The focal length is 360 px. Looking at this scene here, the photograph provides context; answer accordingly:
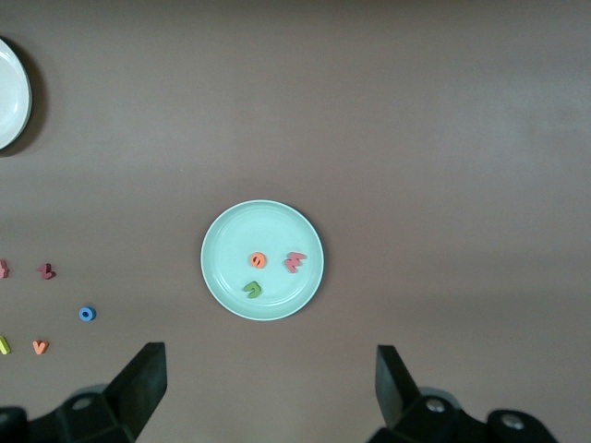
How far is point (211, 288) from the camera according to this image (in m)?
0.586

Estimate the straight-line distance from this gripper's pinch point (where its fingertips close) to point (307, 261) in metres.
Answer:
0.418

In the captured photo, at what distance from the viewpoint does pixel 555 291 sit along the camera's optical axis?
22.25 inches

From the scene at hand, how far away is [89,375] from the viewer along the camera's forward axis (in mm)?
649

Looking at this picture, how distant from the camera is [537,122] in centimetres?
53.7

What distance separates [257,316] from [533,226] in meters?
0.463

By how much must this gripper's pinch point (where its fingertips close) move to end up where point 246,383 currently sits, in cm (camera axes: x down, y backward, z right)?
(22.3, -46.3, -8.0)

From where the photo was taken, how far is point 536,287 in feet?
1.858

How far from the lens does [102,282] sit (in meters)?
0.624

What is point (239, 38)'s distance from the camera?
1.819 feet

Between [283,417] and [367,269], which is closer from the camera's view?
[367,269]

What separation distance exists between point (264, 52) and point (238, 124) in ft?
0.386

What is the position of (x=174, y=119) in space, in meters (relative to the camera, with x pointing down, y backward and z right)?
(-0.168, -0.578, -0.201)

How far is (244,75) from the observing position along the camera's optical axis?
56.1 centimetres

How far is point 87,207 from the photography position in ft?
1.997

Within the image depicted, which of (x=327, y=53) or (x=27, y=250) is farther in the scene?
(x=27, y=250)

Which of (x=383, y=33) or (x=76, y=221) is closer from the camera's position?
(x=383, y=33)

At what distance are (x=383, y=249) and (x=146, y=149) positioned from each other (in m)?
0.422

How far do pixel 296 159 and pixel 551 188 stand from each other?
397mm

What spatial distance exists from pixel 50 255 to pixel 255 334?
1.273 feet

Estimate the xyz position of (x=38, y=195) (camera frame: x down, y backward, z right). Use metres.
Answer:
(-0.048, -0.613, -0.449)

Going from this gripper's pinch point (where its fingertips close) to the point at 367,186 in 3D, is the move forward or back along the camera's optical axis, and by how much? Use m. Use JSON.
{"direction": "forward", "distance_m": 0.404}

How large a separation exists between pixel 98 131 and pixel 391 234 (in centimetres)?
51.2

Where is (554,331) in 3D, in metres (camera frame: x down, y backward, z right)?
(0.176, -0.573, 0.416)

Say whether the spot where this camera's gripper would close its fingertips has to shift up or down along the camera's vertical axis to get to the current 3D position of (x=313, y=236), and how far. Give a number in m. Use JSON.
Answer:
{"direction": "up", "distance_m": 0.038}
